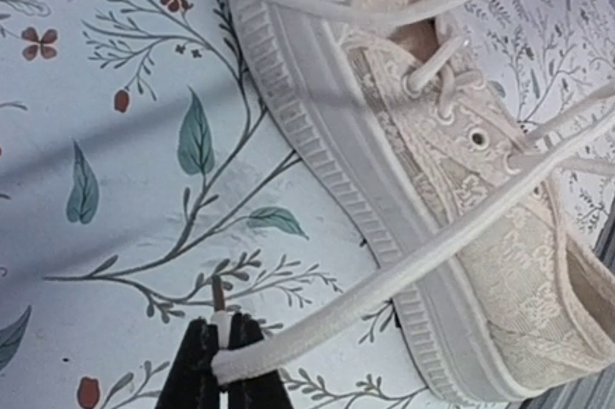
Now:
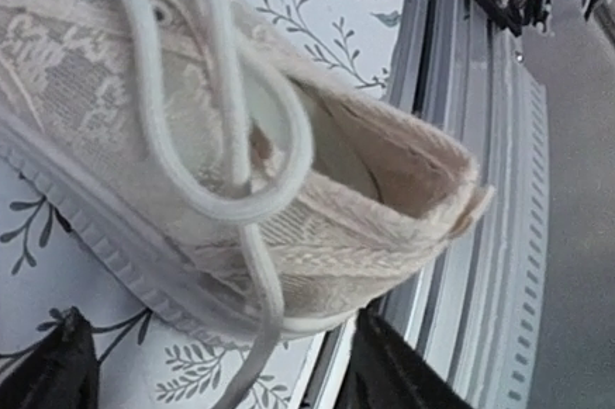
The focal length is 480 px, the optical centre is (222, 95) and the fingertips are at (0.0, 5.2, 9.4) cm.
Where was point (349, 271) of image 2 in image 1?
[571, 363]
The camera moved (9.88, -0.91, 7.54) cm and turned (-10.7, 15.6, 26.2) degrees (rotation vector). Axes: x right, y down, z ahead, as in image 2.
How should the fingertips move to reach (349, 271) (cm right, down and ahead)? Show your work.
Match in image 1: (571, 363)
Lens distortion: too large to triangulate
Depth by eye ≈ 9.8 cm
Right of the camera ≈ 2.8 cm
Down from the camera ≈ 3.9 cm
Offset = (right, down, depth) - fingertips = (2.8, 3.9, 9.8) - (0.0, 5.2, 9.4) = (2.8, -1.3, 0.4) cm
If I closed now, would that point be between the fingertips? maybe
